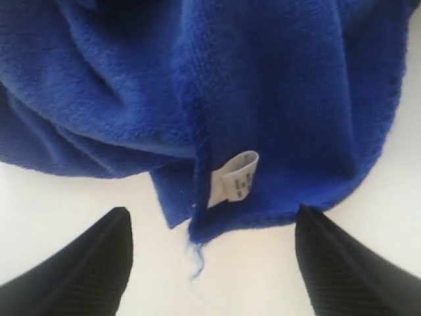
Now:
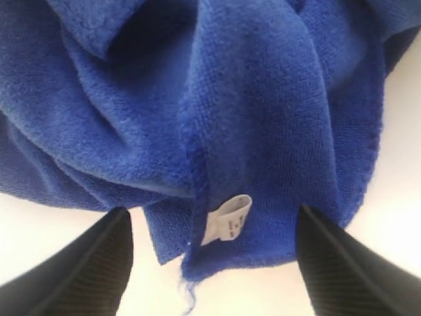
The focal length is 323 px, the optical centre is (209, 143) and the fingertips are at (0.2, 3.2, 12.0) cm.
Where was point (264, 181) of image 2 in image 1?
[272, 135]
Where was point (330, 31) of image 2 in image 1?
out of view
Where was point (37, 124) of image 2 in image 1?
[30, 86]
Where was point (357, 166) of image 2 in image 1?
[375, 116]
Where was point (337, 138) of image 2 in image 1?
[353, 85]
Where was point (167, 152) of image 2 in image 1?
[166, 108]
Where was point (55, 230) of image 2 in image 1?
[65, 200]
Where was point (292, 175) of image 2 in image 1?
[303, 128]
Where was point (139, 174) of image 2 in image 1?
[136, 132]
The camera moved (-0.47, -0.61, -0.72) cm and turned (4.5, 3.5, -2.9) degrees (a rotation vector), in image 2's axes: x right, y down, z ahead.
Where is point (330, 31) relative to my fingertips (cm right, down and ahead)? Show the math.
Match in image 1: out of view, so can't triangulate
Depth by eye ≈ 13.1 cm
Right of the camera = (x - centre x) × depth / focal length = (330 - 209) × 13.1 / 323 = 4.9 cm
Down from the camera = (y - centre y) × depth / focal length = (31 - 143) × 13.1 / 323 = -4.5 cm
Offset = (right, down, depth) - fingertips = (4.9, -4.5, 13.1) - (0.2, 3.2, 12.0) = (4.7, -7.7, 1.1) cm
Would the fingertips close on that exact spot? no
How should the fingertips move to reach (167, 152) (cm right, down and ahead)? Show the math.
Match in image 1: (166, 108)
Lens distortion: small
With the camera's turn undone = (166, 108) rotated by (-4.5, -3.5, 2.9) degrees = (147, 131)
Parallax in y = 131 - 152 = -21 px
Pixels from centre = 131 - 143 = -12 px
Depth = (focal length × move down - pixels from centre × move ahead) / parallax = (323 × (-0.61) - (-12) × (-0.72)) / (-21) = (-197.03 - 8.64) / (-21) = -205.67 / (-21) = 9.8 cm
Right of the camera = (x - centre x) × depth / focal length = (167 - 209) × 9.8 / 323 = -1.3 cm
Down from the camera = (y - centre y) × depth / focal length = (152 - 143) × 9.8 / 323 = 0.3 cm
Offset = (right, down, depth) - fingertips = (-1.3, 0.3, 9.8) - (0.2, 3.2, 12.0) = (-1.5, -2.9, -2.2) cm
Would the fingertips close on that exact spot? no
